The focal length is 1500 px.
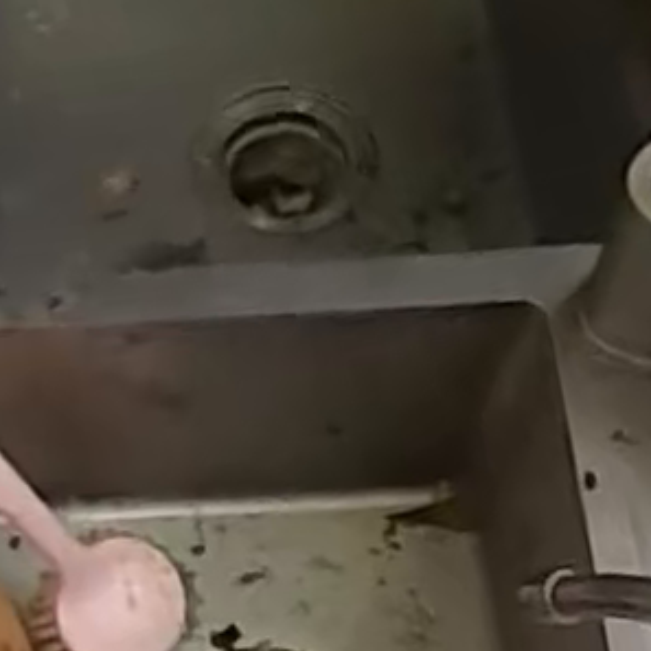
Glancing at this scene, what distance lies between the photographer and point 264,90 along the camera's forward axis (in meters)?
0.929

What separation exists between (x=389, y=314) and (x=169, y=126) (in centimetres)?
31.6

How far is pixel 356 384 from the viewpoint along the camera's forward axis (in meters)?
0.706

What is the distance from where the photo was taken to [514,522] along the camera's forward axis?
662mm

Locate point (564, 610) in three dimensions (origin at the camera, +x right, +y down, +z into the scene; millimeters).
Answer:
(53, 64, 346)

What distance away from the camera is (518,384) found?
65.6cm

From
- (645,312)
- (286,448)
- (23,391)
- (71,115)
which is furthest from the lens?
(71,115)

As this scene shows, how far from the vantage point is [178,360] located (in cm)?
67.6

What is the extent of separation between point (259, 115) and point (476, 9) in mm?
180

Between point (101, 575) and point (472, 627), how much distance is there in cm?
18.6

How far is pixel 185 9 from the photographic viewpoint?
961 millimetres

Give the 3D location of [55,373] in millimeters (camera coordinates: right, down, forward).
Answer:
(-123, 22, 676)

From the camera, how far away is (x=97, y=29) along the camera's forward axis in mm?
957

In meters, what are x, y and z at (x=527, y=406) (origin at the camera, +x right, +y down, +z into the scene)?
(0.085, 0.034, 0.654)

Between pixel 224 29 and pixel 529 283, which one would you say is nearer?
pixel 529 283

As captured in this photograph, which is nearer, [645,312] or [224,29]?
[645,312]

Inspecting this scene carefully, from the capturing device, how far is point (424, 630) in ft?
2.495

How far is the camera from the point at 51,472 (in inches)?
29.81

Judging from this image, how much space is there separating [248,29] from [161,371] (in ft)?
1.115

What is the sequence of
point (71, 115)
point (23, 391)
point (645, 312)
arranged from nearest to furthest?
point (645, 312) < point (23, 391) < point (71, 115)

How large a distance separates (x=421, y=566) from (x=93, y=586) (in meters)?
0.168

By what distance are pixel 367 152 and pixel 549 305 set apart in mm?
328
